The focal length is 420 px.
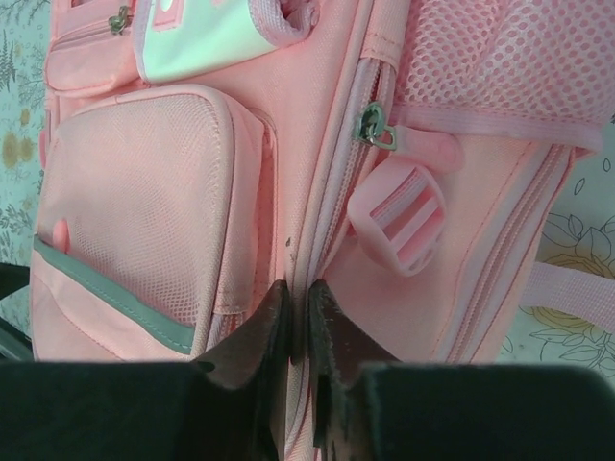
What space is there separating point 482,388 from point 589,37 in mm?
121

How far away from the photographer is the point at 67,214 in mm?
240

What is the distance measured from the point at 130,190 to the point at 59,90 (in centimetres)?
12.5

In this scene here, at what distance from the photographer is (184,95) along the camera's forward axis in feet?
0.547

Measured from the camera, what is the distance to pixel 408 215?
12.8 centimetres

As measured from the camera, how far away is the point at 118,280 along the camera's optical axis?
0.636 feet

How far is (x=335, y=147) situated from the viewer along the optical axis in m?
0.127

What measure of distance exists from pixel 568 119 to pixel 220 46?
12.2 centimetres

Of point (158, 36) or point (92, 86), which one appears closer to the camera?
point (158, 36)

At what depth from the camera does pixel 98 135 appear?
8.69 inches

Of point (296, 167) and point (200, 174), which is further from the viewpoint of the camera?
point (200, 174)

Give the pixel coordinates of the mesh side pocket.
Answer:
(516,67)

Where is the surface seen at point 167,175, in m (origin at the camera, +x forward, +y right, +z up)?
(0.173, -0.059, 0.023)

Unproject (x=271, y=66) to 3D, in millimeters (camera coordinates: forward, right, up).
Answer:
(152, -13, 60)

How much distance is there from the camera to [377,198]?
12.5cm

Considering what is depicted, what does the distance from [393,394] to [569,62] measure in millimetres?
118

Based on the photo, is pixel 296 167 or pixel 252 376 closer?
pixel 252 376

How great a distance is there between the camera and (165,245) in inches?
6.69
